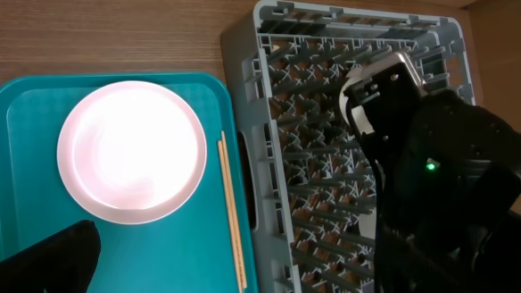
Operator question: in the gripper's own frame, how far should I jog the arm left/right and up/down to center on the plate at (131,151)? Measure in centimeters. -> 14.4 cm to the left, then 12.2 cm down
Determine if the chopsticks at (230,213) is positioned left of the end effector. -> Yes
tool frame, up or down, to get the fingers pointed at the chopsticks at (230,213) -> Down
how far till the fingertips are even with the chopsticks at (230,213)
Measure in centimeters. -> 27.0 cm
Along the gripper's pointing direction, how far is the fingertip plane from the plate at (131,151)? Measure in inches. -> 10.6 in
